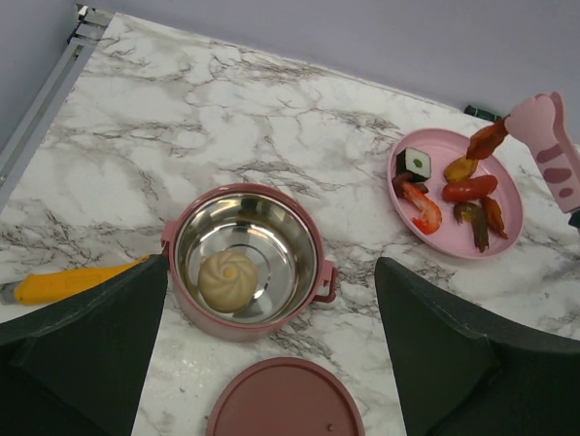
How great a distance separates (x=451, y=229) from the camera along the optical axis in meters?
0.498

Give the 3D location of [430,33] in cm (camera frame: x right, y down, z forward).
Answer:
(19.6, -25.6, 52.6)

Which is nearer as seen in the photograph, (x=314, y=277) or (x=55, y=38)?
(x=314, y=277)

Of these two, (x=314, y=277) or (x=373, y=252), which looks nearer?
(x=314, y=277)

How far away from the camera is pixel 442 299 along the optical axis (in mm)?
99

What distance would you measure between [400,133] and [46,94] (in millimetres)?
481

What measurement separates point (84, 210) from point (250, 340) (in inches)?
8.74

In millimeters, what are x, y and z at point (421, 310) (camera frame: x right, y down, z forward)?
(35, 25, 101)

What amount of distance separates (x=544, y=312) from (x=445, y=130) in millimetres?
274

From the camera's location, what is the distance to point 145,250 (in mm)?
397

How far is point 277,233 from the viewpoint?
41.7 cm

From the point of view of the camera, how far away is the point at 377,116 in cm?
56.8

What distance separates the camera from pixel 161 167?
0.445 meters

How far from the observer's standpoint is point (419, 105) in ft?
1.971

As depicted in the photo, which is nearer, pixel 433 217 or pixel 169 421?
pixel 169 421

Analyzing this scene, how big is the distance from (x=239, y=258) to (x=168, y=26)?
0.388 m

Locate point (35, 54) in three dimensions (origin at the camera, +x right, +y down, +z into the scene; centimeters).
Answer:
(-32.1, -20.6, 47.2)

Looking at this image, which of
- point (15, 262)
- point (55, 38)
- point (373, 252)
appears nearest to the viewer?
point (15, 262)

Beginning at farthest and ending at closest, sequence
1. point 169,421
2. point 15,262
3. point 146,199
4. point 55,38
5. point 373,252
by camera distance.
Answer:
point 55,38 → point 373,252 → point 146,199 → point 15,262 → point 169,421

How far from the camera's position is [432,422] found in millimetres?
92

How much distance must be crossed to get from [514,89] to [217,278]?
53.8cm

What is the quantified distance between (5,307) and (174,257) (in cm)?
16.4

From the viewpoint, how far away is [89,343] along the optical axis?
0.090m
